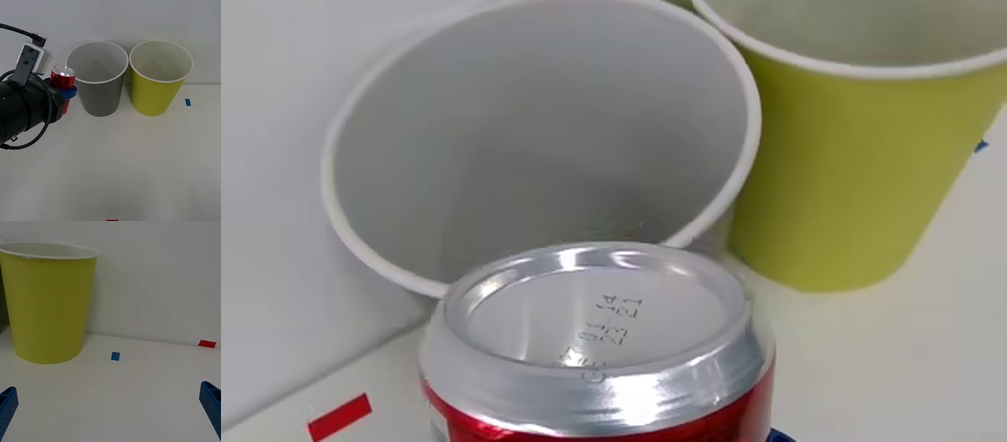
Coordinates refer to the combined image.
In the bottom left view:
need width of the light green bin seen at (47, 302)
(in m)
0.17 m
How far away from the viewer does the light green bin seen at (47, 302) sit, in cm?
47 cm
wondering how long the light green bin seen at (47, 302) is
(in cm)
28 cm
